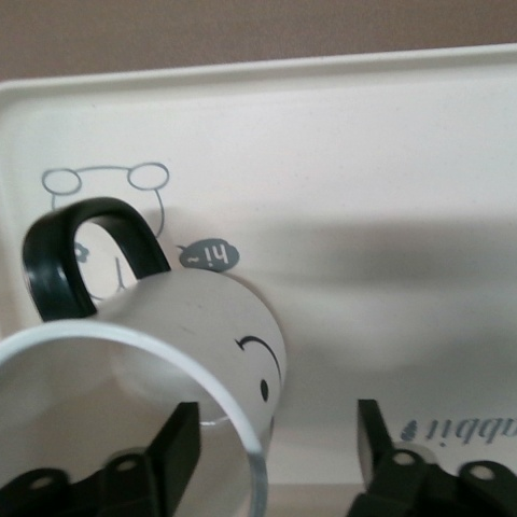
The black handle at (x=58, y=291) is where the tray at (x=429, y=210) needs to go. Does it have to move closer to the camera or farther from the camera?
closer
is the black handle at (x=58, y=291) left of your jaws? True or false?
true
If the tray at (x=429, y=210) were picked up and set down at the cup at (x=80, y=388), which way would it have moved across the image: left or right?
left
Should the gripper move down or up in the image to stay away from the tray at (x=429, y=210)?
down
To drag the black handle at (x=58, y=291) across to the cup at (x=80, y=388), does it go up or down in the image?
down
